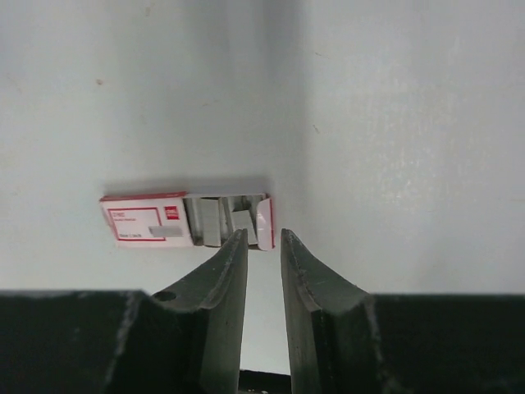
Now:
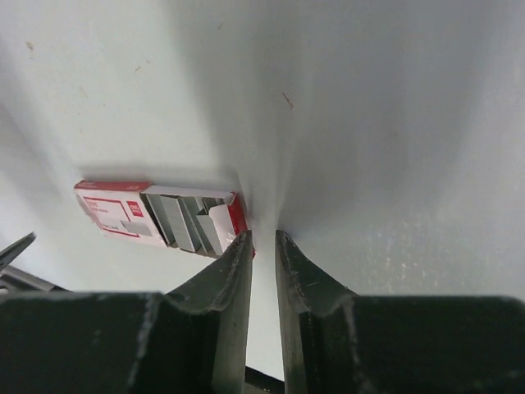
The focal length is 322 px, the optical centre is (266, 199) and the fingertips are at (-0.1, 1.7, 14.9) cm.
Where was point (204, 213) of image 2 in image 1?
[244, 209]
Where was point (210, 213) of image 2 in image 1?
[258, 206]
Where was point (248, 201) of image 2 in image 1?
[281, 198]
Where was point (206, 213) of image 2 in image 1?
[247, 208]
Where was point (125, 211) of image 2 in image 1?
[159, 216]
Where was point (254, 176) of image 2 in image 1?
[292, 178]
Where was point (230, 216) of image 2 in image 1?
[270, 209]
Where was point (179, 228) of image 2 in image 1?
[211, 226]
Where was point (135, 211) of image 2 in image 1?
[171, 215]
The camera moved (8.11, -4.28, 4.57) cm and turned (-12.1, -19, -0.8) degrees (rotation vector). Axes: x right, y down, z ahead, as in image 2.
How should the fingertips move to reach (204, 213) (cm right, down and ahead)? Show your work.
Match in image 1: (244, 209)
Lens distortion: small
Without the rotation = (244, 209) rotated by (12.1, 19, 0.8) degrees = (354, 139)
Parallax in x = 354 - 204 = 150 px
Pixels from centre = 354 - 266 = 88 px
Depth = (focal length * move right - pixels from centre * move ahead) / parallax = (322 * 8.11 - 88 * 4.57) / 150 = (2611.42 - 402.16) / 150 = 2209.26 / 150 = 14.7 cm
Right of the camera = (x - centre x) * depth / focal length = (204 - 266) * 14.7 / 322 = -2.8 cm
Down from the camera = (y - centre y) * depth / focal length = (213 - 199) * 14.7 / 322 = 0.6 cm
From the fingertips = (right, down, depth) - fingertips = (-2.8, 0.6, 14.7) - (-0.1, 1.7, 14.9) = (-2.7, -1.1, -0.2) cm
Would closing now pinch that exact spot? maybe
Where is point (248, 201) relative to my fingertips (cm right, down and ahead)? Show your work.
Match in image 1: (281, 198)
Lens distortion: small
Without the rotation = (281, 198) rotated by (12.1, 19, 0.8) degrees = (397, 127)
Parallax in x = 397 - 248 = 149 px
Pixels from centre = 397 - 266 = 131 px
Depth = (focal length * move right - pixels from centre * move ahead) / parallax = (322 * 8.11 - 131 * 4.57) / 149 = (2611.42 - 598.67) / 149 = 2012.75 / 149 = 13.5 cm
Right of the camera = (x - centre x) * depth / focal length = (248 - 266) * 13.5 / 322 = -0.8 cm
Down from the camera = (y - centre y) * depth / focal length = (201 - 199) * 13.5 / 322 = 0.1 cm
From the fingertips = (right, down, depth) - fingertips = (-0.8, 0.1, 13.5) - (-0.1, 1.7, 14.9) = (-0.7, -1.6, -1.4) cm
Would closing now pinch that exact spot? no
